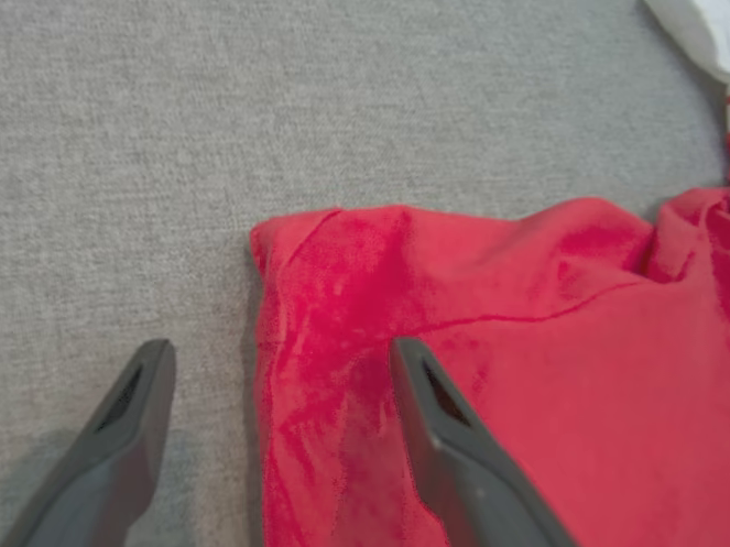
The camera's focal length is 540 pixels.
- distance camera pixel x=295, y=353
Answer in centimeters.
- Estimated at 11.9 centimeters.
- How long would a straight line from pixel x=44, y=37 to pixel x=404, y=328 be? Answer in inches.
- They're about 4.5 inches apart.
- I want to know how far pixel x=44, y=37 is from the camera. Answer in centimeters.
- Somewhere near 12.8 centimeters.
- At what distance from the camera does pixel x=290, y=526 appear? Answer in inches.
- Close to 4.1 inches.
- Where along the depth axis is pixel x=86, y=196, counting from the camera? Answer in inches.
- Depth: 4.6 inches.
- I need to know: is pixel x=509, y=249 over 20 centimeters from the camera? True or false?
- false
